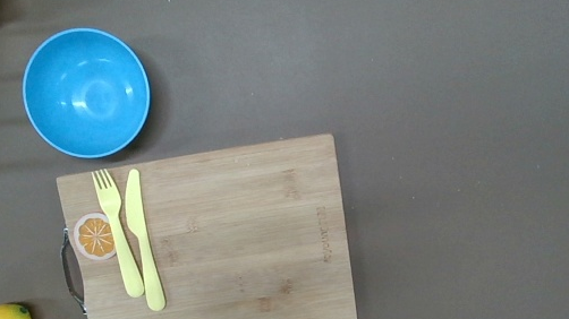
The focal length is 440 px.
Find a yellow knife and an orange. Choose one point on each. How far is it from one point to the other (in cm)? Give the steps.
Yellow knife: at (134, 201), depth ≈ 51.5 cm
Orange: at (94, 239), depth ≈ 52.0 cm
Difference across the image ≈ 6.6 cm
Depth difference = 52.0 − 51.5 = 0.5 cm
Straight-line distance = √(difference across the image² + depth difference²) = √(6.6² + 0.5²) = 6.6 cm
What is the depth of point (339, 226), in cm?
52.3
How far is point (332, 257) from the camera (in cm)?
52.8
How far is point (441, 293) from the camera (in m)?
0.548
